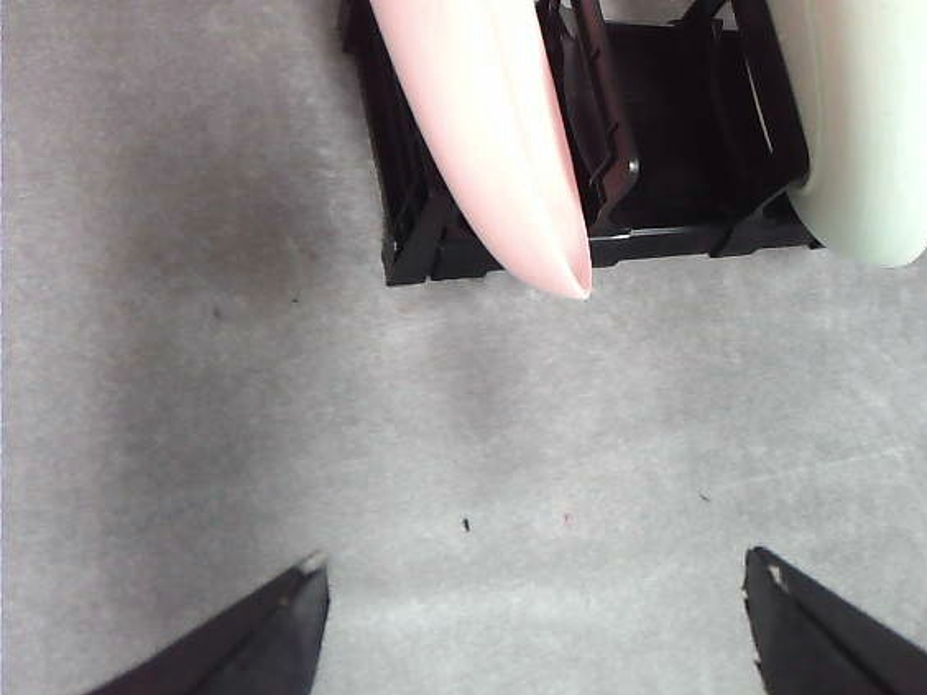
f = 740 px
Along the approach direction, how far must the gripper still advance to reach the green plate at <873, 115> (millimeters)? 143 millimeters
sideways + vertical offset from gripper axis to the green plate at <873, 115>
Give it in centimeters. Right 10.3 centimeters; up 7.1 centimeters
